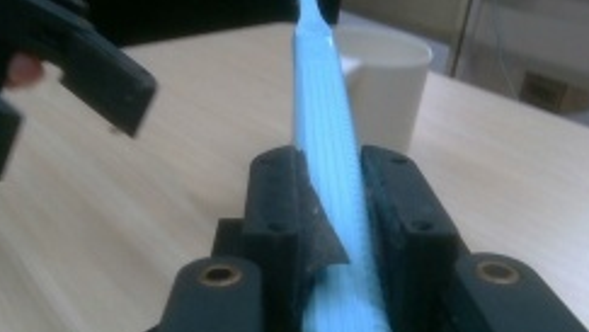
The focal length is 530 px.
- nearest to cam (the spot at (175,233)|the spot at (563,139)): The spot at (175,233).
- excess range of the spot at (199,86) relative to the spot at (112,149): 11.2 cm.
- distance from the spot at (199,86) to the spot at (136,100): 29.9 cm.
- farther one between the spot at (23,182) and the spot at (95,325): The spot at (23,182).
